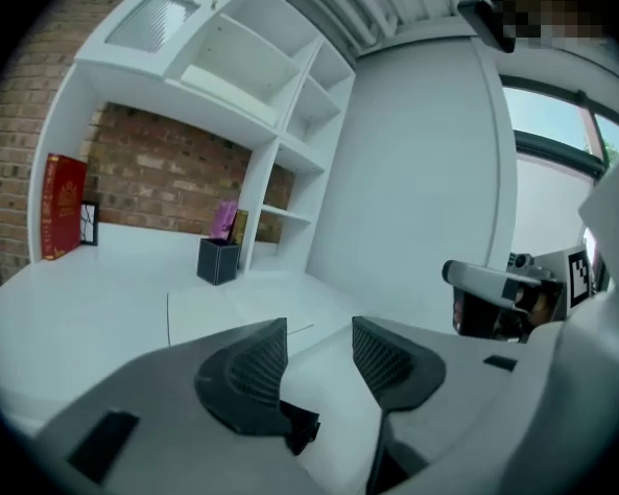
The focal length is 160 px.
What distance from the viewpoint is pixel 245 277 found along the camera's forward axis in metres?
0.535

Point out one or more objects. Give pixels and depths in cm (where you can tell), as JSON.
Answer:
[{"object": "small black box", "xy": [218, 260], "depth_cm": 40.6}, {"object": "red book", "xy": [62, 206]}, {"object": "brick wall", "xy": [158, 184]}]

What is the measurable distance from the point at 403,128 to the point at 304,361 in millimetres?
1233

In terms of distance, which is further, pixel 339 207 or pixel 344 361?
pixel 339 207

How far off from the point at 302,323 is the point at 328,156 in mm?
720

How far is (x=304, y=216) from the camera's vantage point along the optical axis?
69.8 centimetres

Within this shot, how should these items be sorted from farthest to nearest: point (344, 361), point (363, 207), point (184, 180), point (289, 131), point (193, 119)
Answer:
point (363, 207)
point (289, 131)
point (184, 180)
point (193, 119)
point (344, 361)

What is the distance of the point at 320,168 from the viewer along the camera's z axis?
26.85 inches

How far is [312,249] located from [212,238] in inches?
31.60

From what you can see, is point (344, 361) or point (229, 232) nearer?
point (344, 361)

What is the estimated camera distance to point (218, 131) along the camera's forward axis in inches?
19.84

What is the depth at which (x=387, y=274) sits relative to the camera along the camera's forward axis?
804mm

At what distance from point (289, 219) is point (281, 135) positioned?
1.430ft

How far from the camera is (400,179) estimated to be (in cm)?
77.6

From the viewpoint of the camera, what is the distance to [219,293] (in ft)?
1.252

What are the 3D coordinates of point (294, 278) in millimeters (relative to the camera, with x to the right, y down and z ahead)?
(-63, 133, 672)

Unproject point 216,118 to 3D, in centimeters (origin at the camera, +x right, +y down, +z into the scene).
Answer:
(-32.9, -44.4, 41.2)

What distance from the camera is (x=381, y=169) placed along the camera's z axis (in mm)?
855
